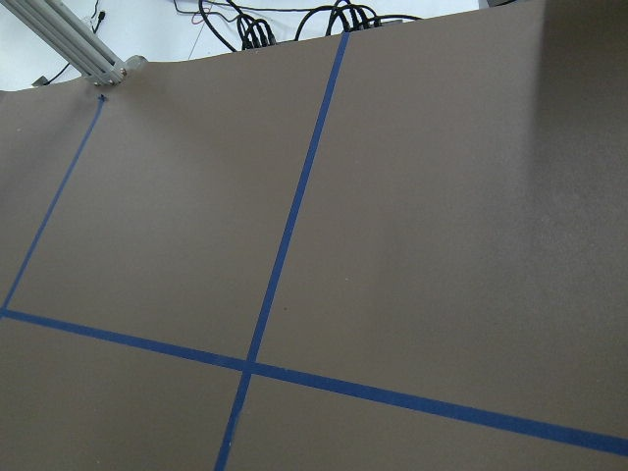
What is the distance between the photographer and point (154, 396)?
0.43 meters

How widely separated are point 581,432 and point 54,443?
0.47 metres

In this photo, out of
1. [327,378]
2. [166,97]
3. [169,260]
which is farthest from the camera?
[166,97]

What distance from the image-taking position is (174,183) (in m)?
0.55

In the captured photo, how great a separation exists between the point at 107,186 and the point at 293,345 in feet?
1.18

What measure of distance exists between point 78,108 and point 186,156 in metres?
0.28

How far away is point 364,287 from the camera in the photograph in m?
0.39

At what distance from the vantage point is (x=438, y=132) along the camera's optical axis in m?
0.43

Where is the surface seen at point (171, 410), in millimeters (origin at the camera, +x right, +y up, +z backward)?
(-131, -163, -416)

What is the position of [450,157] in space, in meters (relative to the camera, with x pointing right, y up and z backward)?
(0.124, 0.069, -0.411)

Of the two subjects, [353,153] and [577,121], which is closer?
[577,121]

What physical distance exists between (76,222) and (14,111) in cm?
36.4

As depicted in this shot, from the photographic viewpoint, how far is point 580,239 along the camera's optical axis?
33.8cm

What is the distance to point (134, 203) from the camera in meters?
0.56

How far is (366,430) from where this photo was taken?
343 mm

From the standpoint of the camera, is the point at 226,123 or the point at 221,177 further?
the point at 226,123

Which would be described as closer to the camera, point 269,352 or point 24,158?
point 269,352

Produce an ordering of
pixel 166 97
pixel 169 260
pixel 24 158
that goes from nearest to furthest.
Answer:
pixel 169 260
pixel 166 97
pixel 24 158

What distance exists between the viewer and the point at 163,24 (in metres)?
0.91

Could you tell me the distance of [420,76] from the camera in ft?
1.52

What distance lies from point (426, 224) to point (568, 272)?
0.12 m

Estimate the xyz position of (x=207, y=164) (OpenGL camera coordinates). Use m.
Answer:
(-0.126, 0.082, -0.535)

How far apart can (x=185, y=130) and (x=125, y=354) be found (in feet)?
0.92
